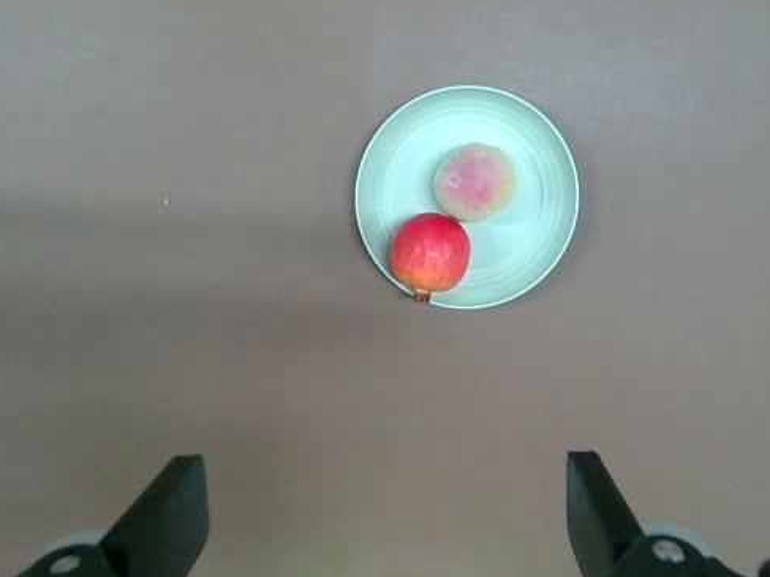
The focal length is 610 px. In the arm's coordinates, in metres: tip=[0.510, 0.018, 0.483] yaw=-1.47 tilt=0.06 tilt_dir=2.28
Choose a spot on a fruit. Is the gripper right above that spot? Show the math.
Fruit: at (429, 258)
Where the gripper would land: (432, 239)
Offset right in the picture ≈ -0.003 m
Offset up in the picture ≈ -0.017 m
Picture right, in the arm's axes = (cos(yaw), sin(yaw)) = (cos(-1.47), sin(-1.47)) = (0.101, -0.995)
Picture up, in the arm's axes = (-sin(yaw), cos(yaw)) = (0.995, 0.101)
Move = offset right · picture right + offset up · picture up = -0.003 · (0.101, -0.995) + (-0.017) · (0.995, 0.101) = (-0.017, 0.001) m
Target = tip + move = (0.510, 0.018) + (-0.017, 0.001) = (0.493, 0.019) m
Distance to move = √((-0.017)² + 0.001²) = 0.017 m
Lined up (within 0.02 m)? 0.017 < 0.02, so yes
